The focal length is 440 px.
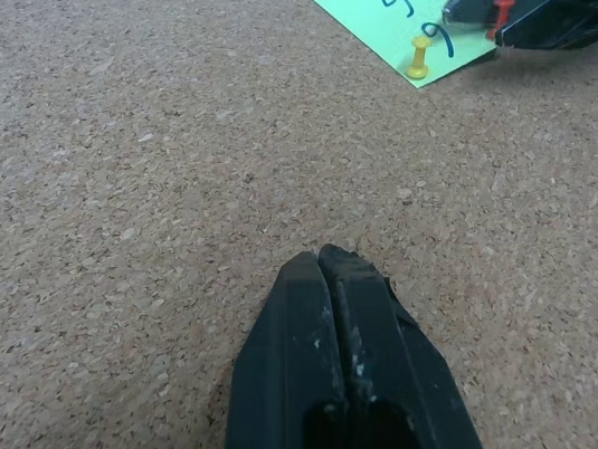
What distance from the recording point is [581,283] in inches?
4.38

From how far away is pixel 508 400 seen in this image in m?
0.09

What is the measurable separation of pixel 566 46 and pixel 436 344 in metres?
0.13

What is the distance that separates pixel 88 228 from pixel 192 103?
55mm

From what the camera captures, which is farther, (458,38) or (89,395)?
(458,38)

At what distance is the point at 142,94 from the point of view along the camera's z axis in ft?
0.47

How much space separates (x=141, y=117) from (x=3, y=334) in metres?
0.07

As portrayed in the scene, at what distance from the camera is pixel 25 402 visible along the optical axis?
0.08 meters

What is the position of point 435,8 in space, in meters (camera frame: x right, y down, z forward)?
(0.061, -0.097, 0.198)

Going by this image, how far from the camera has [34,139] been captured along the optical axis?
0.12 metres

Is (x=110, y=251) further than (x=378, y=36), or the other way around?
(x=378, y=36)

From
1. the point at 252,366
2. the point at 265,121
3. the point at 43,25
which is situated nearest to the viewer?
the point at 252,366

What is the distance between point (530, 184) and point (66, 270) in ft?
0.42

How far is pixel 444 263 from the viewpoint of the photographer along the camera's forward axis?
0.11m

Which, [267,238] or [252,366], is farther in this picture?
[267,238]

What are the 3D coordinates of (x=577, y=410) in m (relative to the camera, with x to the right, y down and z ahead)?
(0.057, 0.038, 0.091)

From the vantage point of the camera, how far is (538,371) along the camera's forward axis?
0.10 m

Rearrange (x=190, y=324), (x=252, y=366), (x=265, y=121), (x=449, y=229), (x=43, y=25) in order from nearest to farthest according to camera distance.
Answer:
(x=252, y=366), (x=190, y=324), (x=449, y=229), (x=265, y=121), (x=43, y=25)

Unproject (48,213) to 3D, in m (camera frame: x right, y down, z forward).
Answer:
(-0.064, -0.003, 0.109)

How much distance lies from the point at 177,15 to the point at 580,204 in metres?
0.16

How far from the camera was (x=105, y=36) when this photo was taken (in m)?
0.16

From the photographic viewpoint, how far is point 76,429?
80mm

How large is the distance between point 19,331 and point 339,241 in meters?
0.07
